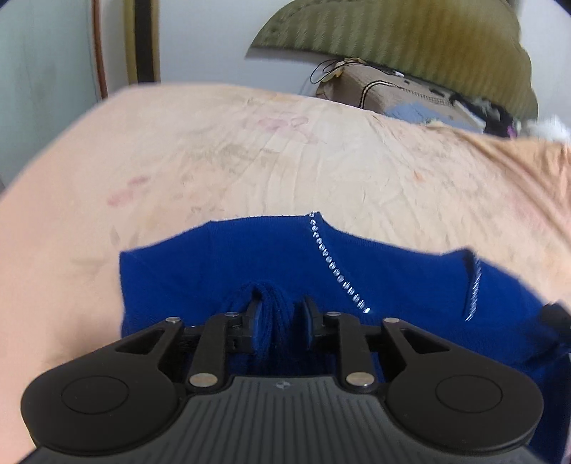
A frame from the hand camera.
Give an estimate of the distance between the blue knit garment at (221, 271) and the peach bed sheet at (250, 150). 18.3 centimetres.
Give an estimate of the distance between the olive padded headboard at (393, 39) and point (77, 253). 137.8 centimetres.
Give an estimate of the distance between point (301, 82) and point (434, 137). 87.2 centimetres.
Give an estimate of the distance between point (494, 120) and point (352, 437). 119.8 centimetres.
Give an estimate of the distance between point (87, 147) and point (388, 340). 40.1 centimetres.
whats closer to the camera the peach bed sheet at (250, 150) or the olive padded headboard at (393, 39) The peach bed sheet.
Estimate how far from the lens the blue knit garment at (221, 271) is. 18.3 centimetres.
